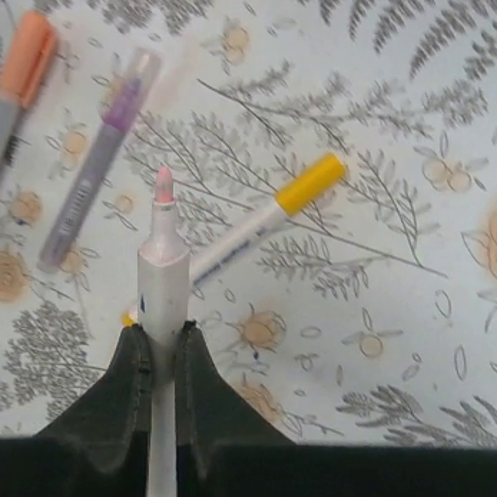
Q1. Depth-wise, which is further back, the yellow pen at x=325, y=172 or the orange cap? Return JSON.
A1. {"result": "orange cap"}

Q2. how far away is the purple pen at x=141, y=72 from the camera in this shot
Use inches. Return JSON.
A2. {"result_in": 11}

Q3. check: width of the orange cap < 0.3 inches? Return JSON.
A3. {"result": false}

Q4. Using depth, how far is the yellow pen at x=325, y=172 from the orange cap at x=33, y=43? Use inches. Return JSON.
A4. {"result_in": 6}

